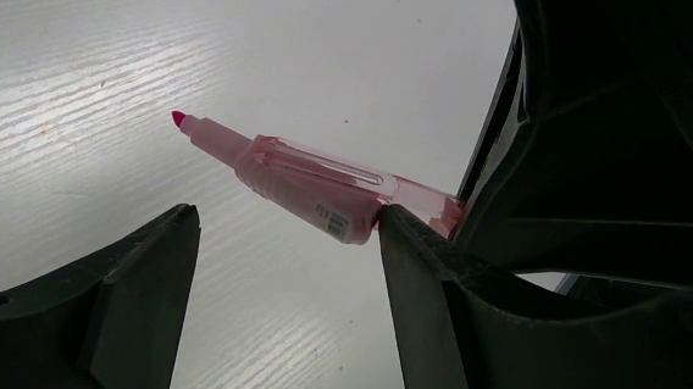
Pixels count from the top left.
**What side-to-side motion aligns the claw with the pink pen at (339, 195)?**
Looks like 0.016 metres right.

